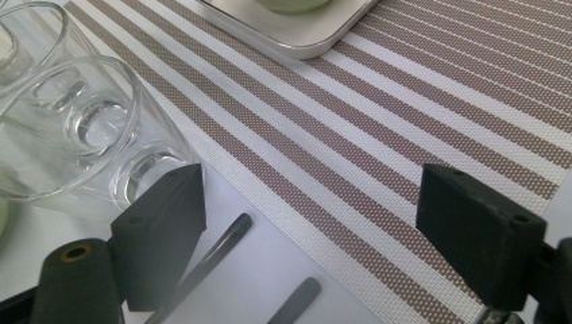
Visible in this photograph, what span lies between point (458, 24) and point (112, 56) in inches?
11.53

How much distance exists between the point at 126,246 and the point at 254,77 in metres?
0.184

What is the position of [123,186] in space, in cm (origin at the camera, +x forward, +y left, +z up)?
(19.1, 10.6, -1.7)

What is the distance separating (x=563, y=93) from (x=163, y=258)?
237 millimetres

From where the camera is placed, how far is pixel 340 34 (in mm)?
217

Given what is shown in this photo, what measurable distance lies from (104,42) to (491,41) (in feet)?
1.080

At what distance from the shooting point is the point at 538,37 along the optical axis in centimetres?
20.0

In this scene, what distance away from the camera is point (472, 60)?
20.1cm

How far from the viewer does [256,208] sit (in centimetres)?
18.1

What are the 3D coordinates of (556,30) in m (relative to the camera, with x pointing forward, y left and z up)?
(0.200, -0.186, 0.090)

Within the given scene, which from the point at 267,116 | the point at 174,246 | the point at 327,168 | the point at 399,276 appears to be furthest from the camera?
the point at 267,116

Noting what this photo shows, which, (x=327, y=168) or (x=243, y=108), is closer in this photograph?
(x=327, y=168)

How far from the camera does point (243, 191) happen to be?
0.187m

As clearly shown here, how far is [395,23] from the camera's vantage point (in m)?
0.227

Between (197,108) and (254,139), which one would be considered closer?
(254,139)

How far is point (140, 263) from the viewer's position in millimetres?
64

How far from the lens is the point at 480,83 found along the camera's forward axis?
0.192 metres

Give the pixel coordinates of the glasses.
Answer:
(68, 115)
